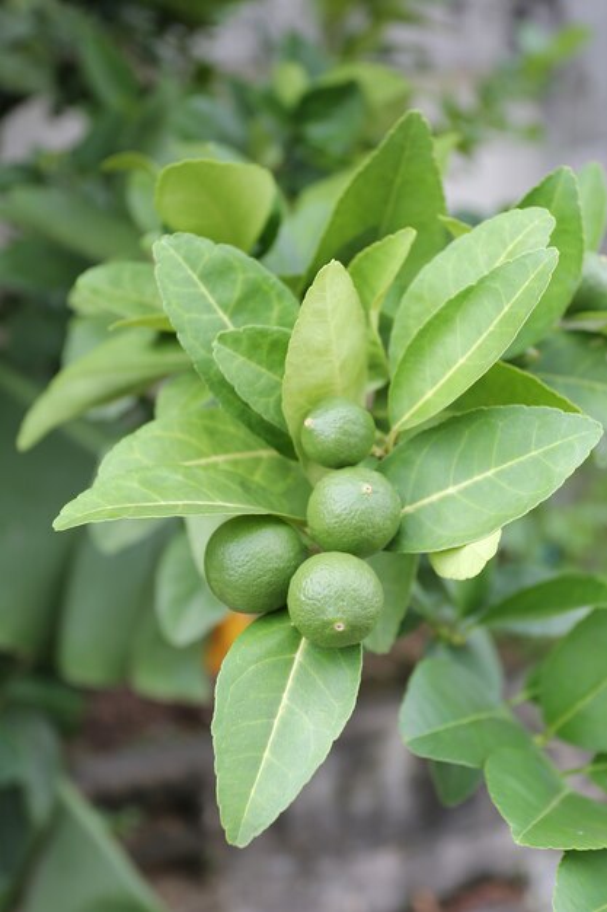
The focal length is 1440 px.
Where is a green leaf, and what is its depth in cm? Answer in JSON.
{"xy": [189, 475], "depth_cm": 41.1}
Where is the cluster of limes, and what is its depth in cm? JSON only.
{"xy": [334, 528], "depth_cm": 40.5}
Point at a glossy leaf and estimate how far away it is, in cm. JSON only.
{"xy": [277, 720], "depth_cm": 39.5}
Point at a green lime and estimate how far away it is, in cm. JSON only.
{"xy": [252, 563], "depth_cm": 41.1}
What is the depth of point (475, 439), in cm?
42.0
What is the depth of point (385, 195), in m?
0.484
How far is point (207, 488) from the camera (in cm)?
40.8
